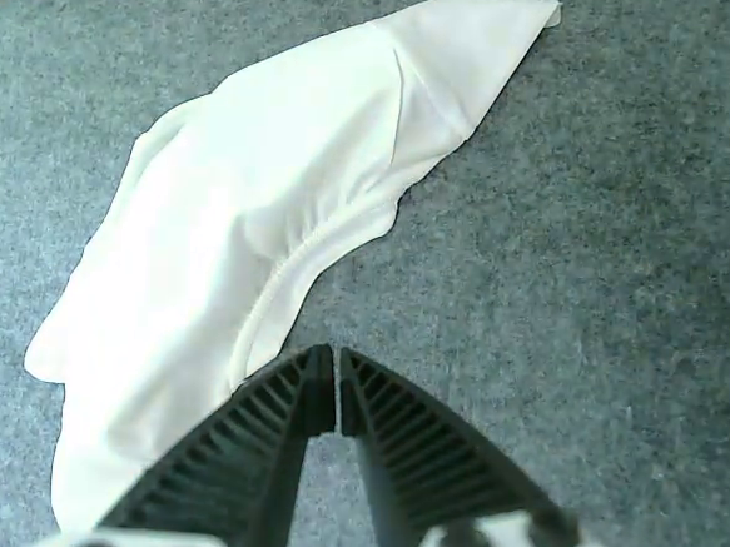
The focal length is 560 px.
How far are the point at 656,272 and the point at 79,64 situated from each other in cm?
37.6

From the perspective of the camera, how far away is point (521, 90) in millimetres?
311

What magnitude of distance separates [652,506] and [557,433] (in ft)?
0.17

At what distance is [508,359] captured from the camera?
295mm

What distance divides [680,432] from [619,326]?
5.7cm

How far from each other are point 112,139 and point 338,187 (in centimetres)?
16.7

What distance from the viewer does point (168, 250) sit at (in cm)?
28.1

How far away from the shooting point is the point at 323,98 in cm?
28.3

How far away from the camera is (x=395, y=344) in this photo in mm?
309

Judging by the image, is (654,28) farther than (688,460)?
Yes

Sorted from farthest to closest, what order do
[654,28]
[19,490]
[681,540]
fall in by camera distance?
[19,490]
[654,28]
[681,540]

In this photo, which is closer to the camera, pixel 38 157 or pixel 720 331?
pixel 720 331

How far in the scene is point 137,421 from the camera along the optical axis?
0.945 feet

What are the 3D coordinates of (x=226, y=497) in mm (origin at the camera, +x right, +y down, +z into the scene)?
(-21, 34, 87)

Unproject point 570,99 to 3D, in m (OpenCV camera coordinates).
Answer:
(0.111, -0.094, 0.305)

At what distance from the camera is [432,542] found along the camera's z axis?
0.08 metres

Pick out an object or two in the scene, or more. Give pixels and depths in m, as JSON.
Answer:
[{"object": "white shirt", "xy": [268, 204], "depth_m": 0.281}]

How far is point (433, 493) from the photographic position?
0.09m
